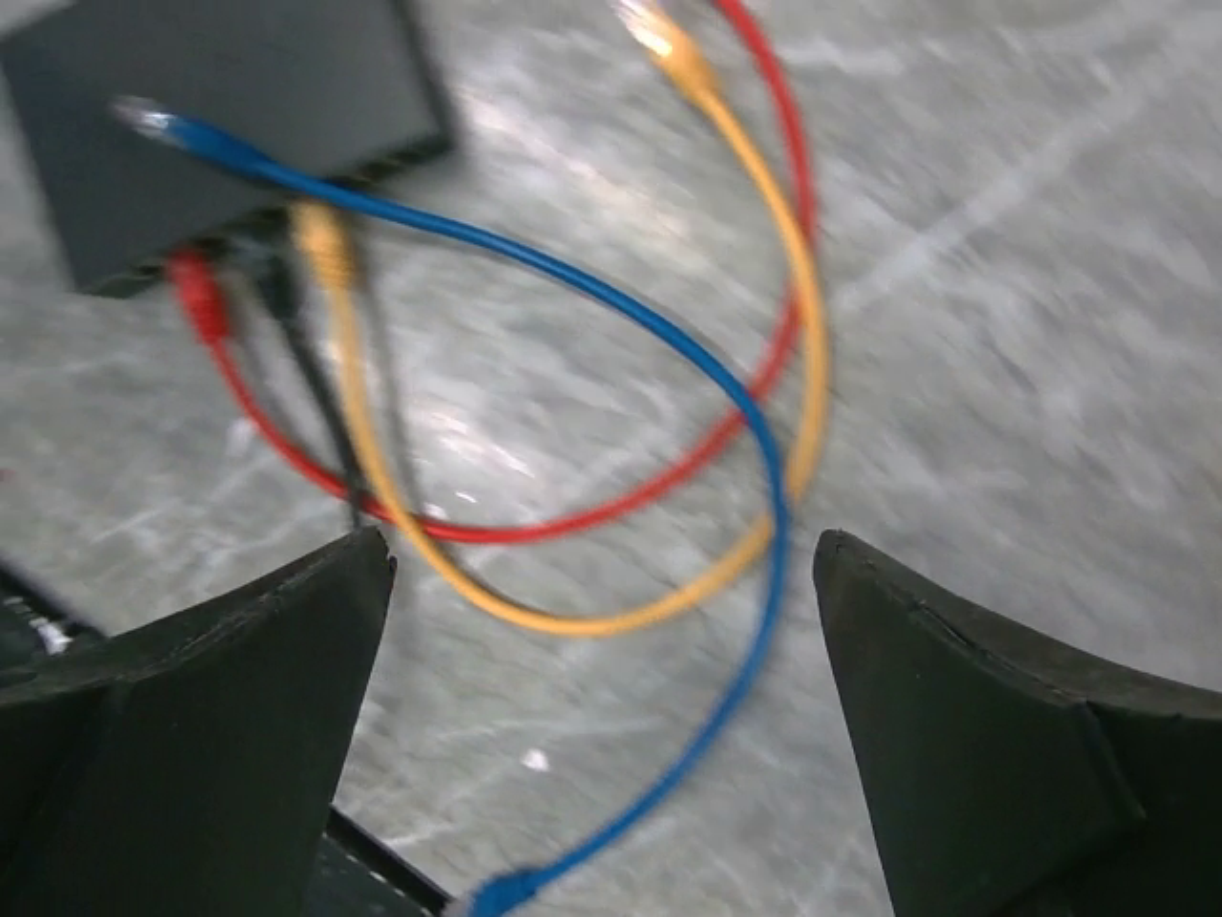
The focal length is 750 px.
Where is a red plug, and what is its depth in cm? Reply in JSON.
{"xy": [201, 297], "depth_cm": 28.5}
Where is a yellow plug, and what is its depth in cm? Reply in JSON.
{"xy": [673, 48], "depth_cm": 24.5}
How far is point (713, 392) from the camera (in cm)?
27.1
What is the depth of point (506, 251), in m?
0.272
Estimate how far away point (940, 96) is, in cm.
24.9
